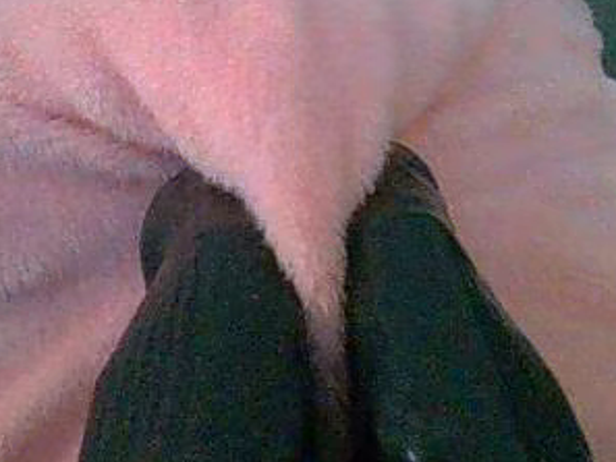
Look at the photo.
(1) Please report the distance between the lens and the spot at pixel (127, 110). (Unit: centimetres)
Solution: 9 centimetres.
(2) Please report the distance between the lens and the spot at pixel (332, 231). (Unit: centimetres)
Solution: 7 centimetres.
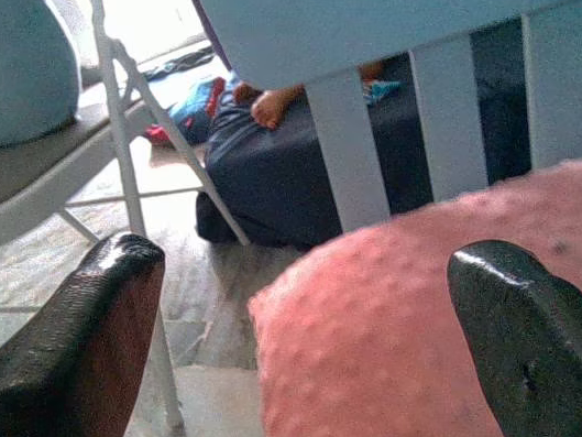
(3) Please report the distance between the lens and the spot at pixel (276, 373). (Unit: centimetres)
Solution: 27 centimetres.
(4) Please report the distance between the lens and the pillow at (418, 369). (Unit: centimetres)
Solution: 23 centimetres.
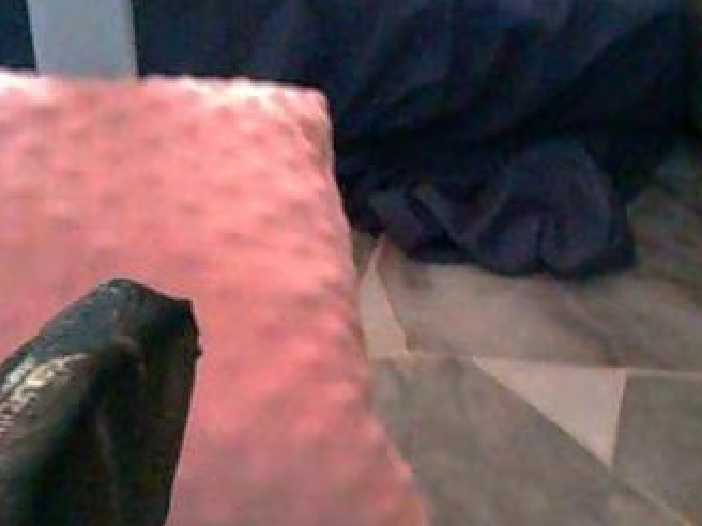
(5) Please report the distance between the lens and the pillow at (16, 268). (Unit: centimetres)
Solution: 29 centimetres.
(6) Please report the distance between the lens and the spot at pixel (651, 16). (Unit: centimetres)
Solution: 81 centimetres.
